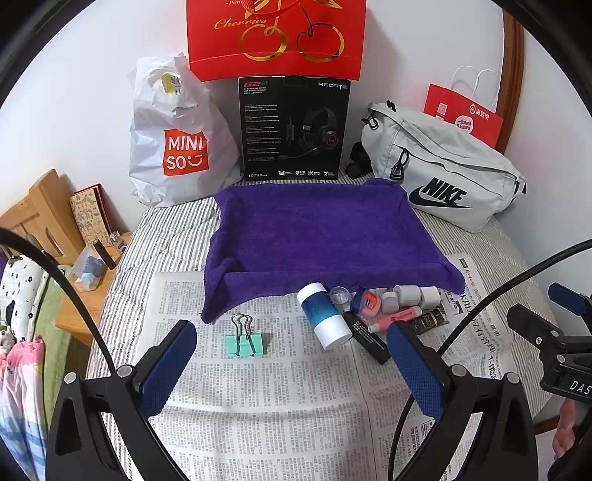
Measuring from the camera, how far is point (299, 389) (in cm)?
21.1

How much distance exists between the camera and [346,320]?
25.7 centimetres

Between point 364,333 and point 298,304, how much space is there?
9.1 cm

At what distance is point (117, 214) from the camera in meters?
0.594

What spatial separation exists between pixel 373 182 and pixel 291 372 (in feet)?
1.258

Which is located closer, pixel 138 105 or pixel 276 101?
pixel 138 105

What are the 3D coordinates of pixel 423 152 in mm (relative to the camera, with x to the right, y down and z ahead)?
(261, -206, 361)

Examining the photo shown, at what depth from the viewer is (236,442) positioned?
0.165 m

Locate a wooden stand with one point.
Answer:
(37, 215)

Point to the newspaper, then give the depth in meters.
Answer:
[281, 407], 0.197 meters

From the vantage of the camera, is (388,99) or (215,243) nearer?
(215,243)

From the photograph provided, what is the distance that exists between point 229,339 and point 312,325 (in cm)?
9.4

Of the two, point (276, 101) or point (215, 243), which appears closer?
point (215, 243)

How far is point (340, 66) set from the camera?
289mm

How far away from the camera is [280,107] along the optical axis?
0.359m

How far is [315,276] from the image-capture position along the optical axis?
0.898 ft

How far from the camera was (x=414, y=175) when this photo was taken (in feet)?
1.233

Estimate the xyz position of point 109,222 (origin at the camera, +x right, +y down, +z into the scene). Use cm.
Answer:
(-61.0, -11.4, 57.3)

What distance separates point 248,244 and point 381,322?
22.3cm
